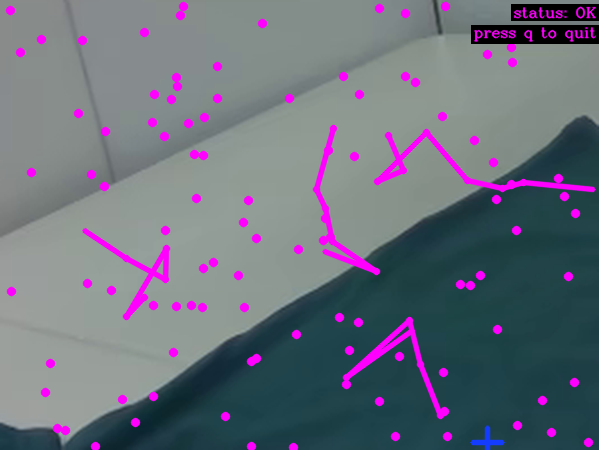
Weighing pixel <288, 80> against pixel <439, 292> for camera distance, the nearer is pixel <439, 292>.
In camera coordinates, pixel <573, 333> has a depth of 0.647 m.
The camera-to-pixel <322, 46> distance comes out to 1.218 m.
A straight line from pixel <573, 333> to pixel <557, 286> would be 0.058 m long.
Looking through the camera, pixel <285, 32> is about 1.188 m away.
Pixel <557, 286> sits 0.702 m from the camera.
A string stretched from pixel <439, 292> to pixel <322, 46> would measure 0.532 m.
